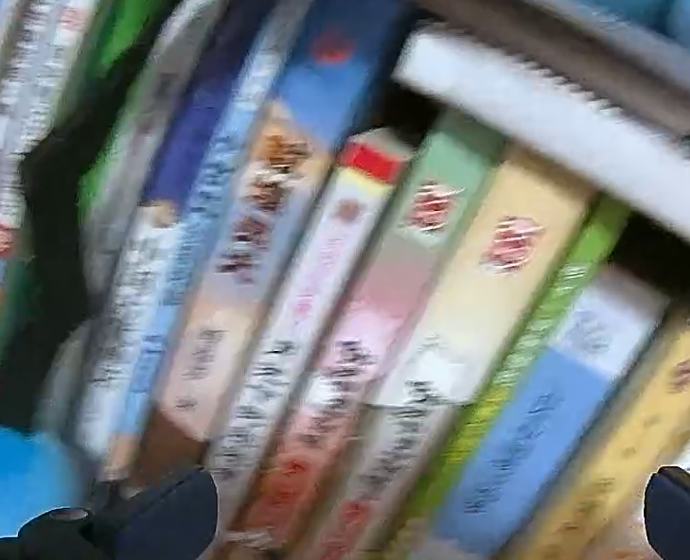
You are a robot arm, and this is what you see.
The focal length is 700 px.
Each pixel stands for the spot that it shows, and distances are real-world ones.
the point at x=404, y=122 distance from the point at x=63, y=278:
9.3 centimeters.
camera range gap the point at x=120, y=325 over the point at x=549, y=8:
4.7 centimeters.
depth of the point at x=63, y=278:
17.2 centimeters.
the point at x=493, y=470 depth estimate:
17.5 centimeters.
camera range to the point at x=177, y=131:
16.0 centimeters.
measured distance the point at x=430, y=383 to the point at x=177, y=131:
8.4 centimeters.
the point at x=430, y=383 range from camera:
16.7 centimeters.
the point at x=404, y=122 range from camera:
15.4 centimeters.
